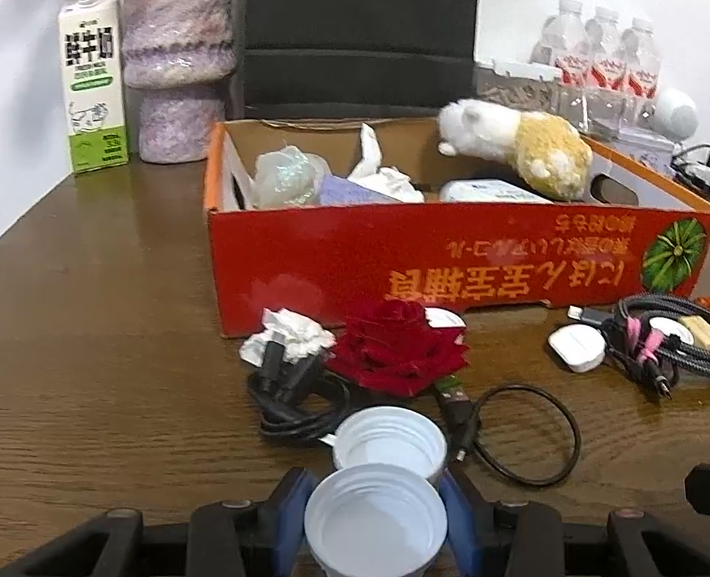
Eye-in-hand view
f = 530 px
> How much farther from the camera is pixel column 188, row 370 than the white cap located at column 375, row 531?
5.0 in
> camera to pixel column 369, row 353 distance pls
8.7 in
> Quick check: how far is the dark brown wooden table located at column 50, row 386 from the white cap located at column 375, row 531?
7.8 in
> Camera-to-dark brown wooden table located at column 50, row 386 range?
9.3 in
